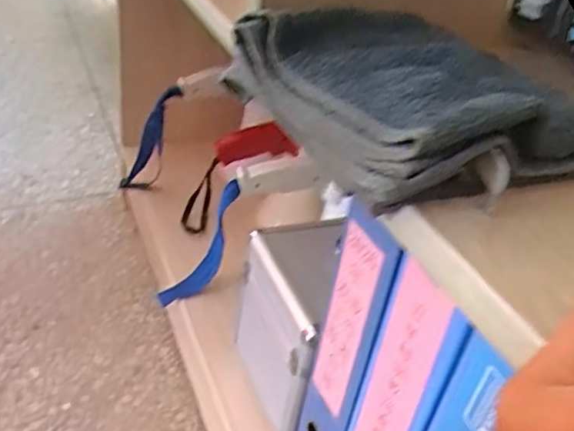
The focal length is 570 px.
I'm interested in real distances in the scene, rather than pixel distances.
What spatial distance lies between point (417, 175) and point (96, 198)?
848mm

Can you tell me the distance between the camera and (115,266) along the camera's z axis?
864 millimetres

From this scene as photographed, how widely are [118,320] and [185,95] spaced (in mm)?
327

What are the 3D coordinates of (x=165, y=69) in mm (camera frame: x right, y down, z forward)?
(-228, -274, 1072)

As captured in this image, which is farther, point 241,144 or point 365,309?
point 241,144

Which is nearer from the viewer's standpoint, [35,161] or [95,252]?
[95,252]

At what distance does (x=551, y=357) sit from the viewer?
0.537ft

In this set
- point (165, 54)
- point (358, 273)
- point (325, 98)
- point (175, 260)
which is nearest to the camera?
point (325, 98)

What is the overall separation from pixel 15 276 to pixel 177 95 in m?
0.359

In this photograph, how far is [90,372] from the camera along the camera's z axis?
2.352ft

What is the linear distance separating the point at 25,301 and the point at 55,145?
1.381ft

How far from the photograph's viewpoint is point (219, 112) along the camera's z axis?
817 millimetres

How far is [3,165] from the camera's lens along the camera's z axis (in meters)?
1.023

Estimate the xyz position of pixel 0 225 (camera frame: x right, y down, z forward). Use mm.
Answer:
(-454, 17, 893)

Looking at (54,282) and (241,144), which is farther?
(54,282)

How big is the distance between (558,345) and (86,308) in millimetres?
734

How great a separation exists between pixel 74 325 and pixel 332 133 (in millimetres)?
620

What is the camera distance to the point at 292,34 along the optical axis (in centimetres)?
31.8

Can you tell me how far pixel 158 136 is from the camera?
81.0 cm

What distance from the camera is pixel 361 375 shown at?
0.380 meters

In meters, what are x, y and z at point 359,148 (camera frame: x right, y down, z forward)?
(0.032, -0.029, 0.255)

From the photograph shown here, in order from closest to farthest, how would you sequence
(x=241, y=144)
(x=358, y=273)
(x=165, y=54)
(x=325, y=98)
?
(x=325, y=98), (x=358, y=273), (x=241, y=144), (x=165, y=54)

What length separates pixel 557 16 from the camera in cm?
39.5
